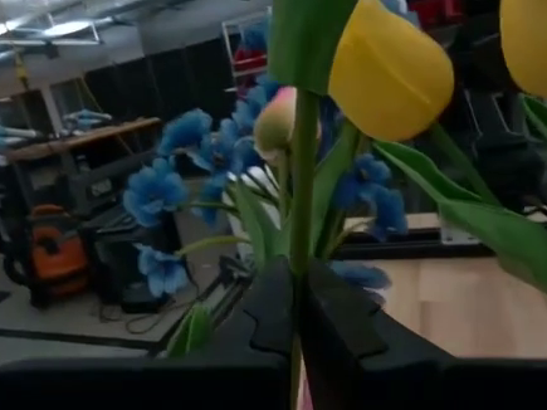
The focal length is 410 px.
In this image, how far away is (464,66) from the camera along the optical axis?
398 mm

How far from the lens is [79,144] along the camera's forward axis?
3.293 meters

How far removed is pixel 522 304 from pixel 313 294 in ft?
1.574

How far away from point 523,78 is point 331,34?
77mm

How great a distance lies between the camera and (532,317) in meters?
0.441

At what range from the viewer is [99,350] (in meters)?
2.054

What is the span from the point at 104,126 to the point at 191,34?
1576mm

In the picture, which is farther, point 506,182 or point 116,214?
point 116,214

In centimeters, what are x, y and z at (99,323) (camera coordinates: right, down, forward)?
(-100.6, 68.9, 232.6)

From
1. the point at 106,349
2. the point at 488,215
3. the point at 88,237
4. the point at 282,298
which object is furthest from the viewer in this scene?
the point at 88,237

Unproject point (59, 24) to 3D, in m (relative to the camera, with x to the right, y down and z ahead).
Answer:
(-2.540, -2.144, 4.758)

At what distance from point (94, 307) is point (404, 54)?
2766 mm

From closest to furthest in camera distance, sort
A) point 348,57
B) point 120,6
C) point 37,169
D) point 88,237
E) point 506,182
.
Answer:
point 348,57 < point 506,182 < point 88,237 < point 37,169 < point 120,6

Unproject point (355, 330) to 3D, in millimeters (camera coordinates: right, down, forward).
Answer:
(13, 21, 67)

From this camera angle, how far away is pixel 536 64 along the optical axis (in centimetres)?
11.9

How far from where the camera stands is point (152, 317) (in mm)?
2280

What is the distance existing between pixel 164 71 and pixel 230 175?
4.740 meters

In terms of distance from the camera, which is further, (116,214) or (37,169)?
(37,169)

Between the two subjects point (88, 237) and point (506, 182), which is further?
point (88, 237)

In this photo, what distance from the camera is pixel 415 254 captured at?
62.0 centimetres

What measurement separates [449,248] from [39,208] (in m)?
2.880

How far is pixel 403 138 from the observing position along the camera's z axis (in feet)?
0.431

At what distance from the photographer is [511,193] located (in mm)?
559
